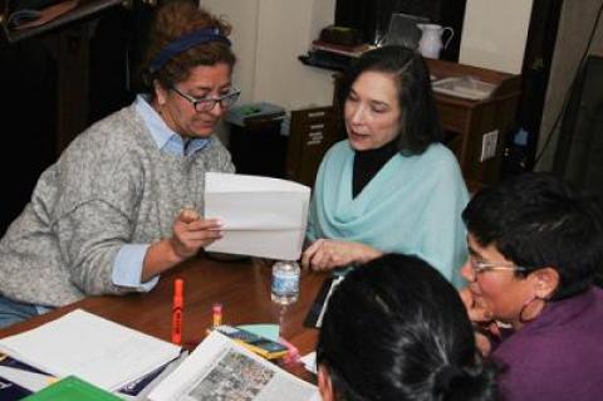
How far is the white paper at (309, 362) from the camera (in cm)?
144.9
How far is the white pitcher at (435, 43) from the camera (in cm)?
357.6
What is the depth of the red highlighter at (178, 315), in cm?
147.9
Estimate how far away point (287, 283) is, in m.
1.670
